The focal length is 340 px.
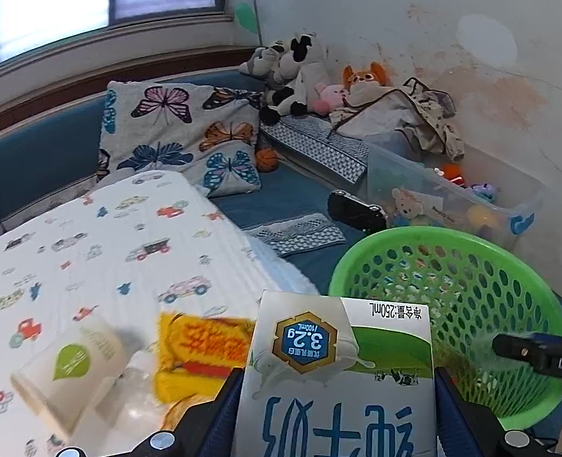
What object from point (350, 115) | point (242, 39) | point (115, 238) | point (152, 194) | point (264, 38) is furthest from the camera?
point (242, 39)

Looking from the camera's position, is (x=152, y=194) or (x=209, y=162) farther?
(x=209, y=162)

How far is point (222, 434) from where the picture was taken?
0.268ft

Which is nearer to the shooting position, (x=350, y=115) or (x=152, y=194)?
(x=152, y=194)

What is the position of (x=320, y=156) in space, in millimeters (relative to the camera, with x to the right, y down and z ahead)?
(124, -237, 1107)

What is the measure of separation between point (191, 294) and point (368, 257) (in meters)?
0.19

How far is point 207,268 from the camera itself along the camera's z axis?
13.64 inches

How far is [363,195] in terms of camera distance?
97.0 centimetres

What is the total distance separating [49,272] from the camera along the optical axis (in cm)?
34.8

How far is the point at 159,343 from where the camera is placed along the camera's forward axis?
19.6 centimetres

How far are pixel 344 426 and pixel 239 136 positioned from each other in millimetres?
1214

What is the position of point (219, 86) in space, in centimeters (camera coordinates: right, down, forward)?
(-25.7, -56.7, 126.5)

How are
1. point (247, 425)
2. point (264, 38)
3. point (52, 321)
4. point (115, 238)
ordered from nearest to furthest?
point (247, 425) → point (52, 321) → point (115, 238) → point (264, 38)

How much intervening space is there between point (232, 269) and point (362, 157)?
0.73 meters

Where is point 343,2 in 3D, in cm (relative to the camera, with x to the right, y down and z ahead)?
(19.1, -88.4, 109.6)

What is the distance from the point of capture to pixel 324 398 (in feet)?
0.30

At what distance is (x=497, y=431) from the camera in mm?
64

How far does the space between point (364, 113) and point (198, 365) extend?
0.99 m

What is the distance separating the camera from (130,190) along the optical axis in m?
0.50

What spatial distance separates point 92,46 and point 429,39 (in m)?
1.60

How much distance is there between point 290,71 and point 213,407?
1.32 metres

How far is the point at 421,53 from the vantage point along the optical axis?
36.10 inches

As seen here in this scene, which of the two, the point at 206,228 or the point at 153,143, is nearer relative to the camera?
the point at 206,228
